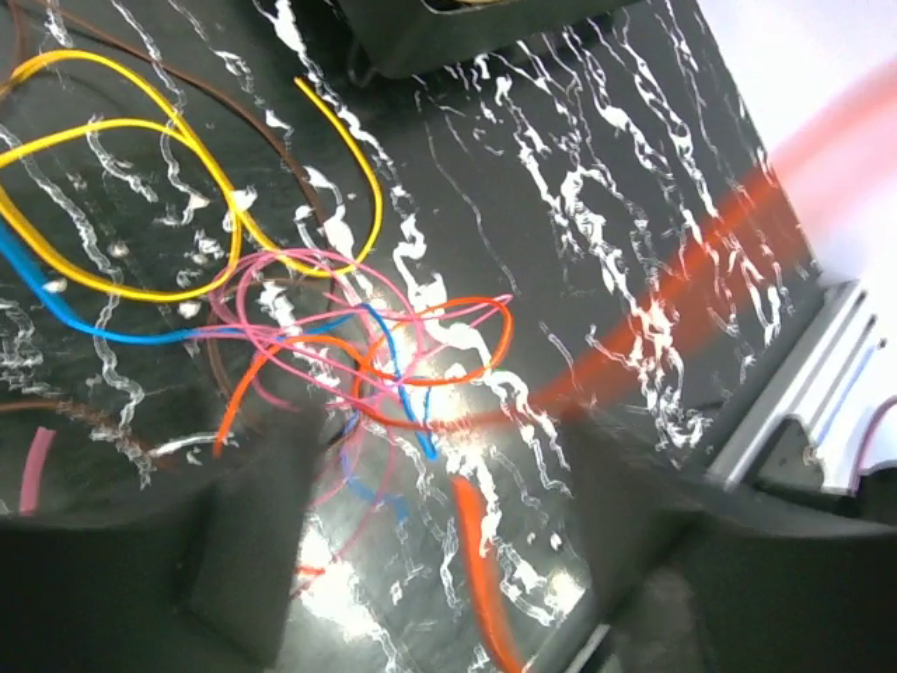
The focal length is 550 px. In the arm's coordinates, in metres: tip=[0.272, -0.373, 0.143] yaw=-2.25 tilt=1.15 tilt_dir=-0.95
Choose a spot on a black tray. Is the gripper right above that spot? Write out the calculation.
Black tray: at (409, 38)
Where the gripper would land: (304, 429)
Offset right in the image ≈ 0.017 m
Offset up in the image ≈ 0.175 m
Image right, in the arm's axes = (cos(yaw), sin(yaw)) = (cos(-2.25), sin(-2.25)) = (-0.628, -0.778)
Image up, in the arm's axes = (-sin(yaw), cos(yaw)) = (0.778, -0.628)
Move = offset right * image right + offset up * image up = 0.017 * (-0.628, -0.778) + 0.175 * (0.778, -0.628) = (0.125, -0.123) m
Target = tip + move = (0.272, -0.373) + (0.125, -0.123) = (0.397, -0.496) m
Length of the move = sqrt(0.125^2 + (-0.123)^2) = 0.175 m
Lined up (within 0.02 m)? 0.175 >= 0.02, so no
